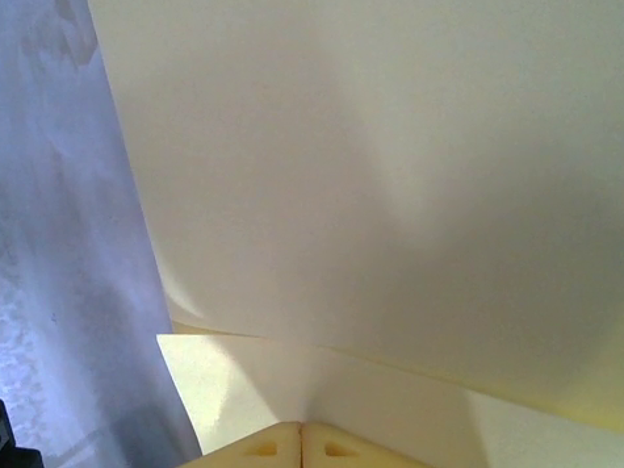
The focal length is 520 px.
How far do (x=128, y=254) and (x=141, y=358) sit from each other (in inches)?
1.21

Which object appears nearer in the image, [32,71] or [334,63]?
[334,63]

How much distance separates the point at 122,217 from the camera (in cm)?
13.5

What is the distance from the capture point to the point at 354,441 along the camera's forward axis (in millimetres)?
81

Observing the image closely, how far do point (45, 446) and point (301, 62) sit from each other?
0.895 ft

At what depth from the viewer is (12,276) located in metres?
0.240

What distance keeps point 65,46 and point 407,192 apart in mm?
117

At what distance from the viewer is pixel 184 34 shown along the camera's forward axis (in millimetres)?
97

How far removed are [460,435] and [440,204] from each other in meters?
0.033

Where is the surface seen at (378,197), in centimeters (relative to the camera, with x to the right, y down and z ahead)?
(1.0, -0.5, 7.4)

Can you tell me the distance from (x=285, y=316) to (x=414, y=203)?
3.5 centimetres

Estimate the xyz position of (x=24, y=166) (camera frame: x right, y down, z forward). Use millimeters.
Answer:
(-108, -25, 191)

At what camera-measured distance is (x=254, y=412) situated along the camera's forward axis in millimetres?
104

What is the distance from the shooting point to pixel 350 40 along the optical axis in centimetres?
7.1

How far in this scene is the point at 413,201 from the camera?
70 mm

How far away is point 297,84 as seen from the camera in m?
0.080

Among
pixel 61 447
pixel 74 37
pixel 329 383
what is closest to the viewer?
pixel 329 383

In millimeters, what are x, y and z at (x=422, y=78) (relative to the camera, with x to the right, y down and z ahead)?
(14, -19, 65)

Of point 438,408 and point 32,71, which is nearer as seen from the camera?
point 438,408

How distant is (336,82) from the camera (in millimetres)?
75

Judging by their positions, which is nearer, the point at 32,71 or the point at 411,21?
the point at 411,21

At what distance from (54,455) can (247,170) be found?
237 mm

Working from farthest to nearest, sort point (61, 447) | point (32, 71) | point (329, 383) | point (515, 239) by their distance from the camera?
point (61, 447)
point (32, 71)
point (329, 383)
point (515, 239)
